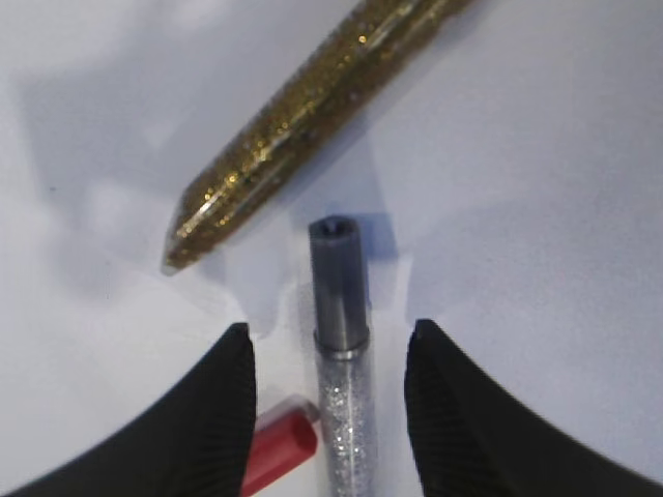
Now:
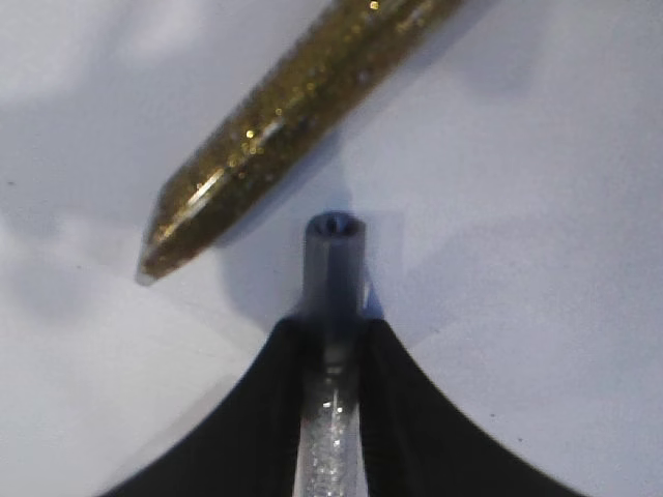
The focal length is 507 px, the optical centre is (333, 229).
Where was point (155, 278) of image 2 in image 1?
[178, 269]
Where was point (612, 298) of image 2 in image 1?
[580, 289]
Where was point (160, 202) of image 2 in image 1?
[183, 202]
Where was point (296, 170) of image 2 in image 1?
[300, 175]
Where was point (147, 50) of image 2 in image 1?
[175, 74]
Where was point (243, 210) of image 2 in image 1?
[254, 209]
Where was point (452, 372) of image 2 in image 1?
hidden
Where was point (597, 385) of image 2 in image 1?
[571, 370]
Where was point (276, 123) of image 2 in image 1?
[282, 135]
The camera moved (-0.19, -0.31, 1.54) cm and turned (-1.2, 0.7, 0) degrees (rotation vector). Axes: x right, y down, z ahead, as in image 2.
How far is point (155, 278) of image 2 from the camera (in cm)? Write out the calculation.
Same point in image 1: (178, 269)
Lens distortion: small
Corrected for the turn = (178, 269) rotated by (1.2, -0.7, 0) degrees = (171, 258)
Disparity in y = 258 − 278 = -20 px
Pixels from centre = 258 − 229 = 29 px
Depth = (focal length × move down − pixels from centre × move ahead) ÷ disparity = (507 × (-0.31) − 29 × 1.54) ÷ (-20) = (-157.17 − 44.66) ÷ (-20) = -201.83 ÷ (-20) = 10.1 cm
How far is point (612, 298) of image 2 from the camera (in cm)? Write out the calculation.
Same point in image 1: (580, 289)
Lens distortion: small
Corrected for the turn = (580, 289) rotated by (1.2, -0.7, 0) degrees = (572, 278)
Disparity in x = 572 − 612 = -40 px
Pixels from centre = 572 − 333 = 239 px
Depth = (focal length × move right − pixels from centre × move ahead) ÷ disparity = (507 × (-0.19) − 239 × 1.54) ÷ (-40) = (-96.33 − 368.06) ÷ (-40) = -464.39 ÷ (-40) = 11.6 cm
